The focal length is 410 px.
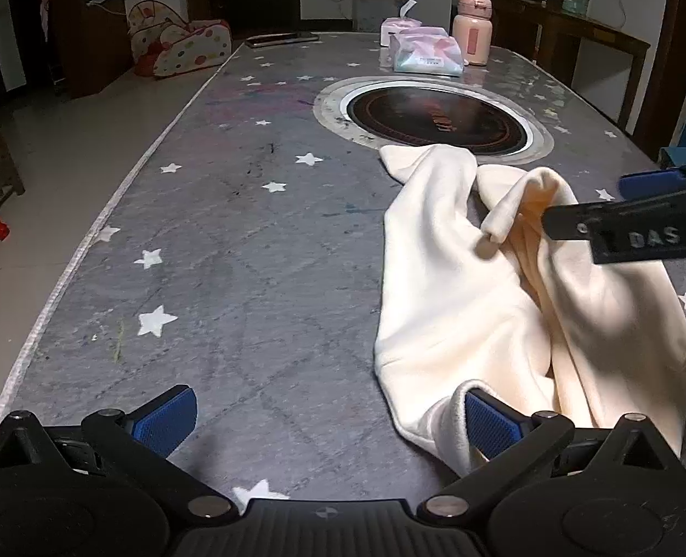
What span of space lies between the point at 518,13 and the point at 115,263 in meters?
2.531

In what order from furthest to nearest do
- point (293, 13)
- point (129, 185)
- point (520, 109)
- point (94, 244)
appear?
point (293, 13)
point (520, 109)
point (129, 185)
point (94, 244)

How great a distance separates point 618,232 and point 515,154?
30.8 cm

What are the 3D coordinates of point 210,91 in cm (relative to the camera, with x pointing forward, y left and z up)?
(55.6, 20.1, 28.9)

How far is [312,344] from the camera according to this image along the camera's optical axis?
0.736 feet

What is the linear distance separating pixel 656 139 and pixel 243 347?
2.746 meters

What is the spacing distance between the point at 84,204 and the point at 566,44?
332.0cm

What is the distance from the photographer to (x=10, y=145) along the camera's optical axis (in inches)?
85.75

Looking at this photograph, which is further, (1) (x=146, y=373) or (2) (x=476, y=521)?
(1) (x=146, y=373)

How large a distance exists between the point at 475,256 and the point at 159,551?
227 mm

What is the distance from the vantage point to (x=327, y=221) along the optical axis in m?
0.308

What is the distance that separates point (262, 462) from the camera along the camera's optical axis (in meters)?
0.174

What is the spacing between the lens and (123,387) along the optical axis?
198 mm

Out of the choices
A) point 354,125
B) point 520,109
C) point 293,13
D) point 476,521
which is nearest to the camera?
point 476,521

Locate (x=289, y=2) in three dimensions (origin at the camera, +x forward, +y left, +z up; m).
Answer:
(3.766, 0.563, 3.094)

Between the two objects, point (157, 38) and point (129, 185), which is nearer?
point (129, 185)

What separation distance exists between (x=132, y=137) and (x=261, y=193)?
2.118 metres

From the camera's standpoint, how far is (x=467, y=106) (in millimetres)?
526

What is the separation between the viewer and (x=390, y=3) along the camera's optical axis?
3.783 m

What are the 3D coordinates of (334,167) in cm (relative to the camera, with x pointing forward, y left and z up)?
(37.1, 0.7, 10.4)

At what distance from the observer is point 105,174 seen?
1697mm

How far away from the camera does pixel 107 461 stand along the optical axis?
69 mm

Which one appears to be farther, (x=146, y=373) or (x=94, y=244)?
(x=94, y=244)
